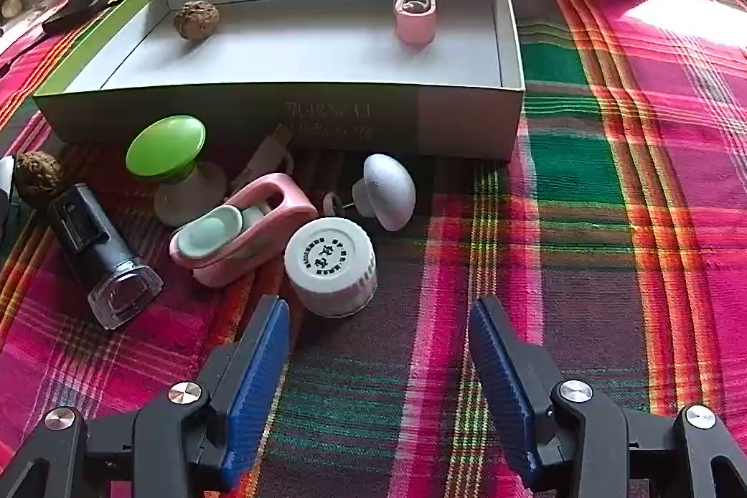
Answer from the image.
Prompt: If the pink clip and the walnut traded places, would the walnut then be on the right or left of the pink clip in the photo?
Response: Right

Prompt: If the picture were mirrored vertically, on which side of the walnut would the white cap at [330, 264] show up, left or right?
Response: Right

Prompt: In 'the white cap at [330, 264] is ___ the camera than the walnut', which phrase, closer to or farther from, would make the sentence wrong?
Response: Farther from

Prompt: If a depth map placed the white cap at [330, 264] at the distance where the walnut really is, would the mapped distance for the white cap at [330, 264] be too high or too low?
Response: Too high

